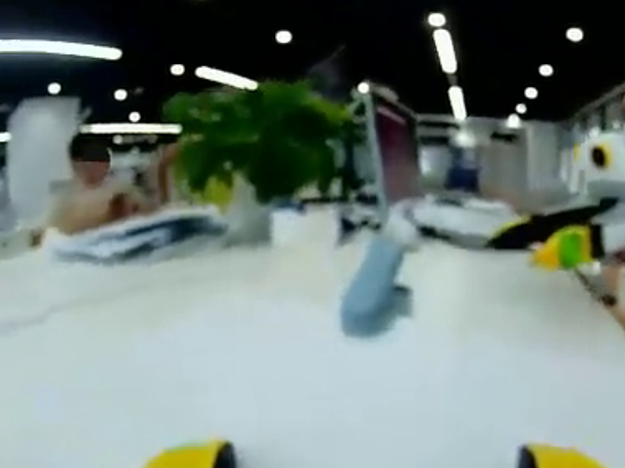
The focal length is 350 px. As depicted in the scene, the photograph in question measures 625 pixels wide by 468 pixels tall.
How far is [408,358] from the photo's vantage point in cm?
18.3

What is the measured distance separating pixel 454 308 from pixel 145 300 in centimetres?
27.6

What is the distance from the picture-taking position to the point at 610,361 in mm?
144

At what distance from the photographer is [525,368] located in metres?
0.156

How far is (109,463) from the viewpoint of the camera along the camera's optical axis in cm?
10.6

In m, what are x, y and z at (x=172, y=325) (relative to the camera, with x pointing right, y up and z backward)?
(-0.109, -0.064, -0.247)

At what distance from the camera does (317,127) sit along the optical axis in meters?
0.550

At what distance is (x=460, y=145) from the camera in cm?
568.4

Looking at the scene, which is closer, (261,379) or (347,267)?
(261,379)

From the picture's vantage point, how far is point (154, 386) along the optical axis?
166 mm

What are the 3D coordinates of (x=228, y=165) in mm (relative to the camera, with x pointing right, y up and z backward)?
(-129, 104, -516)

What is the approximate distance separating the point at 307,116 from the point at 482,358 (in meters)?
0.458

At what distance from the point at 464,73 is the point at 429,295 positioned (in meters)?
5.451

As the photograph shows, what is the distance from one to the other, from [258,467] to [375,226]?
0.518 metres

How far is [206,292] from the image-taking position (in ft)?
1.057

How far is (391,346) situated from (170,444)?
136 mm

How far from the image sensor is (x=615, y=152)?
0.723 feet

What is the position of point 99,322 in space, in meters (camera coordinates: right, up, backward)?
(-0.189, -0.065, -0.259)

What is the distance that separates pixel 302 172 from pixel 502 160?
599.9 cm

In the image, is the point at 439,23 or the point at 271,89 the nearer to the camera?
the point at 271,89

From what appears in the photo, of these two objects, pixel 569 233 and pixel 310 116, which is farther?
pixel 310 116

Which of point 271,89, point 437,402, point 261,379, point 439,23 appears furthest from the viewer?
point 439,23

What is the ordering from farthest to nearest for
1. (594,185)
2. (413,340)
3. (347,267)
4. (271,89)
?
1. (271,89)
2. (347,267)
3. (594,185)
4. (413,340)
